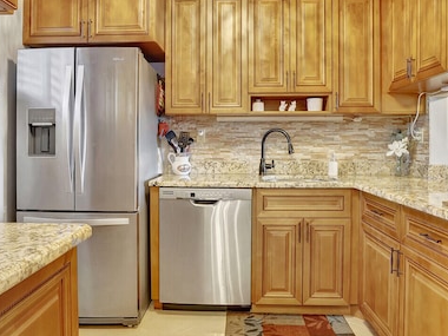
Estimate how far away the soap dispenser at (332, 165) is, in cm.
283.4
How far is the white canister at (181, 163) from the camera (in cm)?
283.4
